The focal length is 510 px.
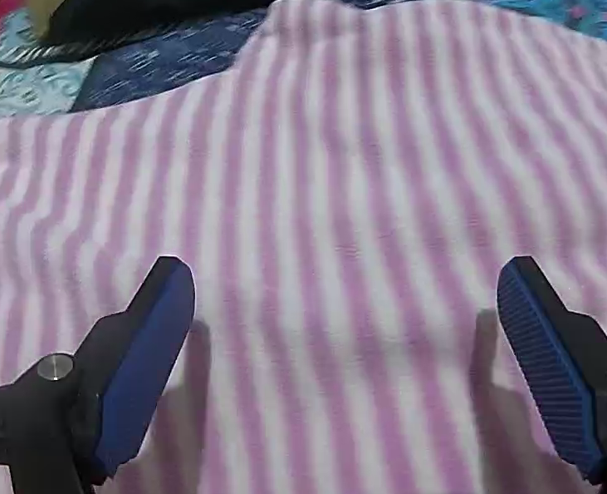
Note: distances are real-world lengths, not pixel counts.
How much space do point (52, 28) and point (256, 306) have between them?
0.242 m

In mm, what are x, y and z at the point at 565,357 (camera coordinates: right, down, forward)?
(44, 21, 79)

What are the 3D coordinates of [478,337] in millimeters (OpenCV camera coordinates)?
(50, 28, 141)

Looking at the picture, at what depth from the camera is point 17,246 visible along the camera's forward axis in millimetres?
166

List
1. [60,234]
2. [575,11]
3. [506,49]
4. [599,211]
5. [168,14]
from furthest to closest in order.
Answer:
[168,14] → [575,11] → [506,49] → [60,234] → [599,211]

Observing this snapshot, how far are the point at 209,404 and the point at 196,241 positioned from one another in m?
0.055

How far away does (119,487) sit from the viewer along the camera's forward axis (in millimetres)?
133

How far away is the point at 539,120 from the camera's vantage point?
171mm

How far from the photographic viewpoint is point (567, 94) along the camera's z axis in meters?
0.176

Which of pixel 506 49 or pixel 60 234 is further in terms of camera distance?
pixel 506 49

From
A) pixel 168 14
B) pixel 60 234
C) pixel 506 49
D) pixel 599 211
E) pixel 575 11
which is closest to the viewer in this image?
pixel 599 211

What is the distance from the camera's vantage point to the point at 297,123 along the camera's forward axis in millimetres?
188

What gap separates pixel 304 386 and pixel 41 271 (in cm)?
9.7

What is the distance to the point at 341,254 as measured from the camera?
0.161 metres

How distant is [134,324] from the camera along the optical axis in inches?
3.68

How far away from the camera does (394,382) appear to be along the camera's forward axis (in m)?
0.139

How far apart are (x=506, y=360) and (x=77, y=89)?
0.762 ft

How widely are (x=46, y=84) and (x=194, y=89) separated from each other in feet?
0.339

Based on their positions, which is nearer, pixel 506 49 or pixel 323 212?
pixel 323 212

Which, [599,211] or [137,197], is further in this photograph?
[137,197]

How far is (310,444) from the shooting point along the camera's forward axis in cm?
13.5

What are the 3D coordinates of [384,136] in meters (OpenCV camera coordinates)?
(0.029, -0.039, 0.179)

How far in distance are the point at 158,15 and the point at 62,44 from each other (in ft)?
0.238
